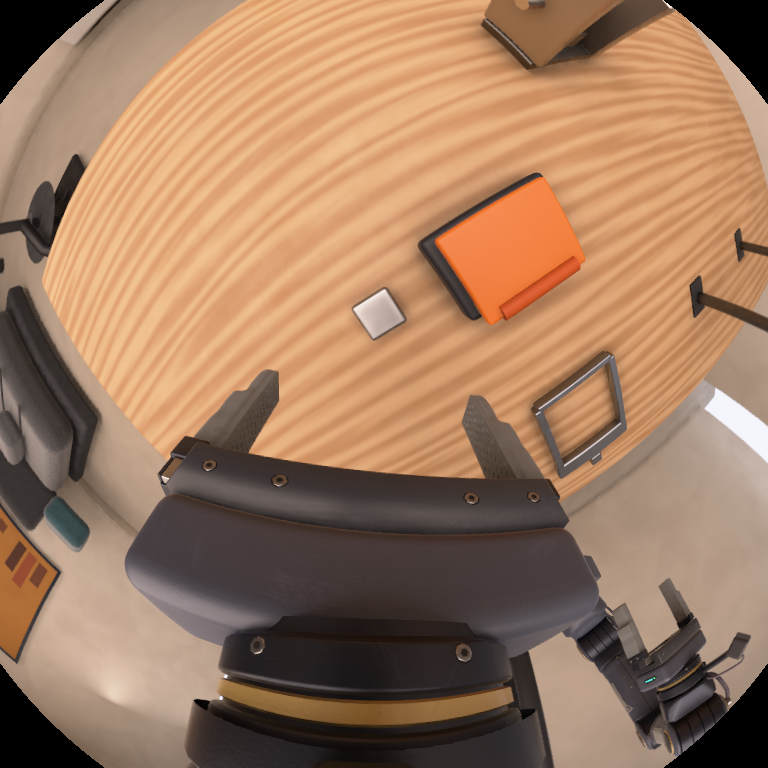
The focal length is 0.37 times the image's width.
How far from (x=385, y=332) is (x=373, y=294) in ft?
0.124

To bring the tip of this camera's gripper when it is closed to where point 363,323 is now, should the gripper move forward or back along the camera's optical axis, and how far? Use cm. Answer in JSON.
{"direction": "forward", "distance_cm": 9.9}

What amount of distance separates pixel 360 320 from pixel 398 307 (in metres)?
0.037

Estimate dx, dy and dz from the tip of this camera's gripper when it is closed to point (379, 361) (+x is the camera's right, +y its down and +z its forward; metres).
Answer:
(0.002, -0.031, 0.124)

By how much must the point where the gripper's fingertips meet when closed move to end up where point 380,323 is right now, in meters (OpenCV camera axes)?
(0.003, -0.064, 0.099)

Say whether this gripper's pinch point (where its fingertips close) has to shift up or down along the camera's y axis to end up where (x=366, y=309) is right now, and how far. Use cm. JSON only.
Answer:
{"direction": "up", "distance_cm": 7.6}

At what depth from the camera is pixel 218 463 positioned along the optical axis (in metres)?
0.067

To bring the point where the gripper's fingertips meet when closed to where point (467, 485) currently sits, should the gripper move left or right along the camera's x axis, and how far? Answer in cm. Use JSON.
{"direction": "right", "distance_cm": 3.0}

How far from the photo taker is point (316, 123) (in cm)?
18.2

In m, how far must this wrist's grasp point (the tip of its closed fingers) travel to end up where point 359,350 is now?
0.127

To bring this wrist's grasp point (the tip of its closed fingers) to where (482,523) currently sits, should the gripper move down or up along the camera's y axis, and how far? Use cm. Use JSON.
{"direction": "down", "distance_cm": 2.7}

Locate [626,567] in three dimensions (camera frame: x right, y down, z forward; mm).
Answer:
(1498, 1134, 1047)

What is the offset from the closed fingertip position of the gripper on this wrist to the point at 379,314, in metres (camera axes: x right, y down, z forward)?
(0.002, -0.072, 0.095)

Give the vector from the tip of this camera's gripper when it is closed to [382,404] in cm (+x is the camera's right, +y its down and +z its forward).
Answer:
(0.4, 1.4, 14.5)

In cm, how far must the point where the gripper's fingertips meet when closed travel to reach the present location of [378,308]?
12.1

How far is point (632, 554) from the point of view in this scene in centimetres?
107.7

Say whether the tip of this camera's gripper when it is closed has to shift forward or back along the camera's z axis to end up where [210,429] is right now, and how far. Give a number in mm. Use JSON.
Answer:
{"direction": "back", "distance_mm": 67}

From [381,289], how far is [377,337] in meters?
0.046

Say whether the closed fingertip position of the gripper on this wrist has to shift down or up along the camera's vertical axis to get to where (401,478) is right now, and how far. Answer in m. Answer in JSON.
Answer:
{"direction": "down", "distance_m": 0.018}

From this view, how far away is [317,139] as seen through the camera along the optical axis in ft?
0.624
